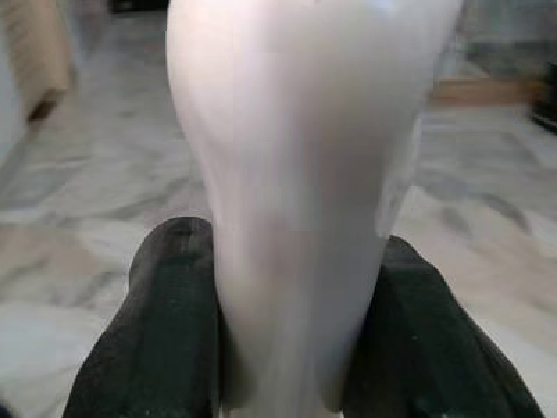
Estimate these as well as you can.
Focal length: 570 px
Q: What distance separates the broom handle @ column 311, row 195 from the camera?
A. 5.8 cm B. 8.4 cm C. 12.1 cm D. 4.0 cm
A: A
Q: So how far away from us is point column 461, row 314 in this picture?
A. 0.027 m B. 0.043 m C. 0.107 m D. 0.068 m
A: D
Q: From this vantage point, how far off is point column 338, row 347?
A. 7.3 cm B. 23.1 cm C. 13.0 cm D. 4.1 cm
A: A
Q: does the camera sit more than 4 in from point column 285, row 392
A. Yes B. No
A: B
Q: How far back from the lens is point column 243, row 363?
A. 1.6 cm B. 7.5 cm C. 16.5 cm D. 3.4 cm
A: B
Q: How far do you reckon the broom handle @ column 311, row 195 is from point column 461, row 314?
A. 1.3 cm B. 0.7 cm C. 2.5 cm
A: C
